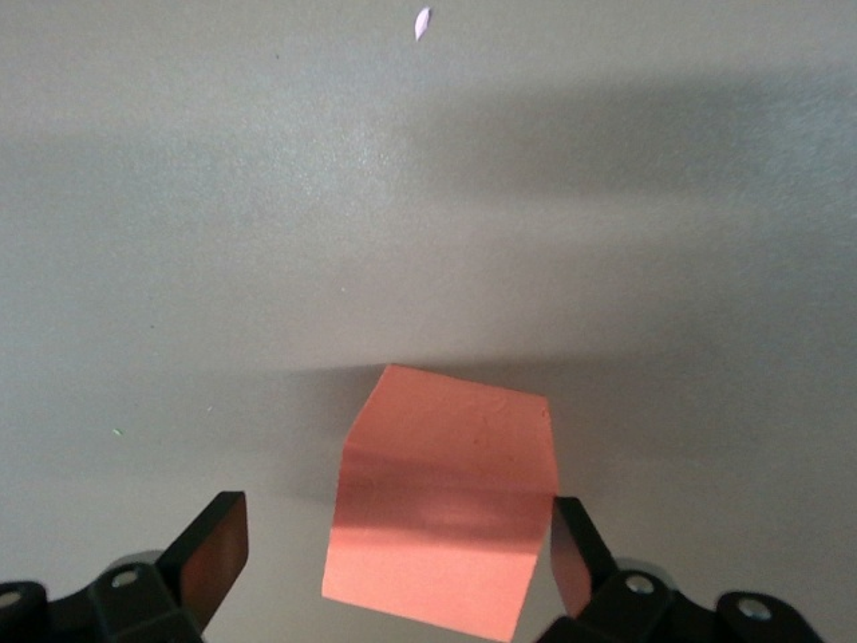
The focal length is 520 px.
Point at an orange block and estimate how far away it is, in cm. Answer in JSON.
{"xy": [447, 489], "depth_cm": 14.8}
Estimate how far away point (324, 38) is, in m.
0.170
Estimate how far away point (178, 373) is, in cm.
21.6
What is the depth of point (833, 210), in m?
0.166
